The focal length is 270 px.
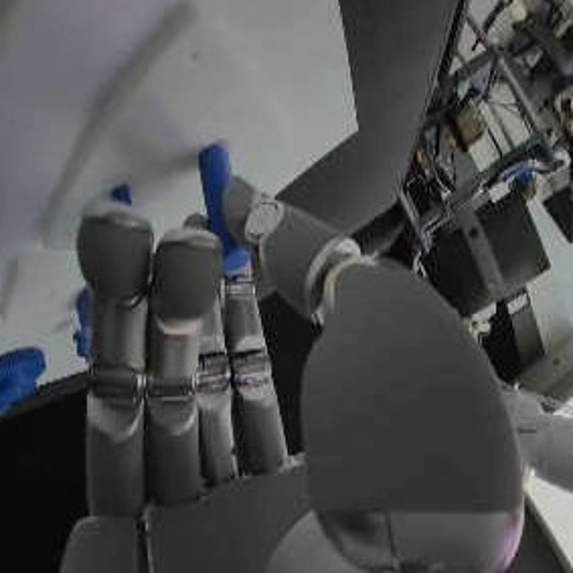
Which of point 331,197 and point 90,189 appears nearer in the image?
point 90,189

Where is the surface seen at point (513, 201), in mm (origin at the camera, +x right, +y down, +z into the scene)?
(900, -289, 846)

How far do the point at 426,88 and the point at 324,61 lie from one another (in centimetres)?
13.2

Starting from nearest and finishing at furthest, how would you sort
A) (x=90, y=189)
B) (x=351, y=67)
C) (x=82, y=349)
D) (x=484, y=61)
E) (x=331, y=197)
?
(x=90, y=189) < (x=351, y=67) < (x=82, y=349) < (x=331, y=197) < (x=484, y=61)

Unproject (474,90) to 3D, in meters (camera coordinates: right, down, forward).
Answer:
(0.793, -0.684, 0.888)

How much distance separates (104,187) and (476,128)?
130.4 centimetres

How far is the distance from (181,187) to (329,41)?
9.8 centimetres

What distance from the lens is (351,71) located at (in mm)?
144

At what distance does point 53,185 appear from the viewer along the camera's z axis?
0.09 meters

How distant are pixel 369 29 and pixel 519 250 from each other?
1.11m

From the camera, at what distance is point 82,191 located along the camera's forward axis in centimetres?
9.6

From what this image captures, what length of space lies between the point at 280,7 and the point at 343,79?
67mm

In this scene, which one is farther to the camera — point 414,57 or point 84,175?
point 414,57

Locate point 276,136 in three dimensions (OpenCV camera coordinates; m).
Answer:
(-0.006, -0.073, 0.156)

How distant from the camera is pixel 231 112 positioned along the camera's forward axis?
0.387 feet

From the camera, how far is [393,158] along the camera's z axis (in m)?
0.31

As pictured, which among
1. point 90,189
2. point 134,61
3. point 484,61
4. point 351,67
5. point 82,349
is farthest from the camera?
point 484,61

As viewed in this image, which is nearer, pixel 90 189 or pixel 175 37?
pixel 175 37

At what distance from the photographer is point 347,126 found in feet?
0.62

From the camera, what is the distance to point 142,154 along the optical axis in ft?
0.34

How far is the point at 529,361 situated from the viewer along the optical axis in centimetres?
230.7

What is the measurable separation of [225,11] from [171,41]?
0.02m

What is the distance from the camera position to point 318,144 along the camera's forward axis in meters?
0.19
